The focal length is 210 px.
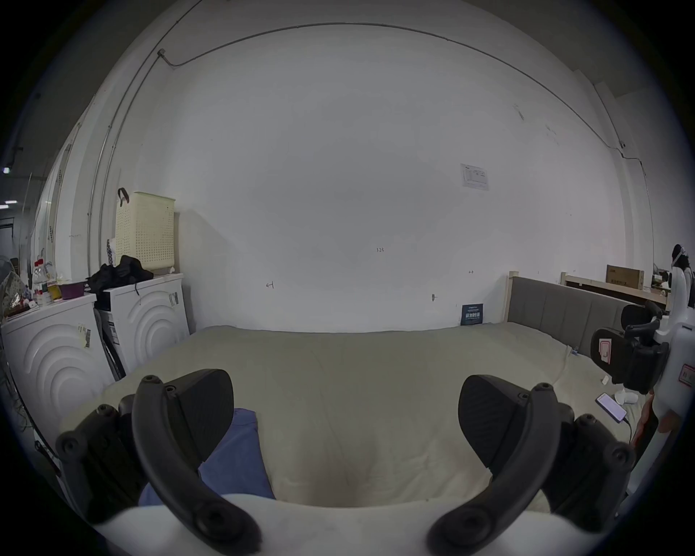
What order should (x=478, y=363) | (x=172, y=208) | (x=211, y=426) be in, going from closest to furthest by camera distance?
(x=211, y=426) → (x=478, y=363) → (x=172, y=208)

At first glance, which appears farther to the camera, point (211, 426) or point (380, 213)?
point (380, 213)

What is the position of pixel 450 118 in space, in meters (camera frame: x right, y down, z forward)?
(0.724, -1.130, 1.041)

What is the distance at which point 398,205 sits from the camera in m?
1.126

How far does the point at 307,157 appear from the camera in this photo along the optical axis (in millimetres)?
1071

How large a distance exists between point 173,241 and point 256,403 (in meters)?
1.197

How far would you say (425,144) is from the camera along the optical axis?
1.074m

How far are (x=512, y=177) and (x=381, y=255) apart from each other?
1.231m

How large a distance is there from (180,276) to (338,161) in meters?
1.207

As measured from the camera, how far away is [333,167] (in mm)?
1085

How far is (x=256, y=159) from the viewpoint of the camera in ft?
3.474

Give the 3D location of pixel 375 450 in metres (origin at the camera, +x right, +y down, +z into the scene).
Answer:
(0.064, 0.399, 0.365)

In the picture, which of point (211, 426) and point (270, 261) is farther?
point (270, 261)

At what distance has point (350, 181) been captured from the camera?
1100 millimetres

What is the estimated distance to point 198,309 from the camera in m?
1.173

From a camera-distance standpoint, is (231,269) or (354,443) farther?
(231,269)

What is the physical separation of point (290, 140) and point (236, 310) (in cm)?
111.8

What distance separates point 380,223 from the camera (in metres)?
1.137

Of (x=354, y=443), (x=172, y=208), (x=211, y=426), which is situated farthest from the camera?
(x=172, y=208)

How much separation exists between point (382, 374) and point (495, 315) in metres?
1.075

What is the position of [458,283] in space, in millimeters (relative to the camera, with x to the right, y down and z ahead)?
(703, 33, 1195)

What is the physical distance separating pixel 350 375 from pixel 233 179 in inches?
50.44

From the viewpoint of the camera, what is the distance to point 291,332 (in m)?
1.151
